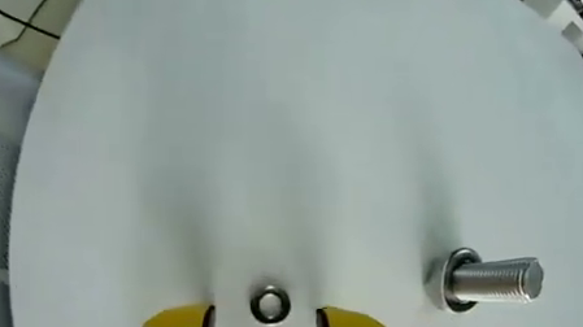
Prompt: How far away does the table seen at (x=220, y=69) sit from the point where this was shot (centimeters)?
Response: ~16cm

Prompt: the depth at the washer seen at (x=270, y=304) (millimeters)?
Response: ~124mm

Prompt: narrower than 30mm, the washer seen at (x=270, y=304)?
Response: yes

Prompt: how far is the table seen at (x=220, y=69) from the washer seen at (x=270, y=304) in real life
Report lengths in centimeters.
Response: ~14cm

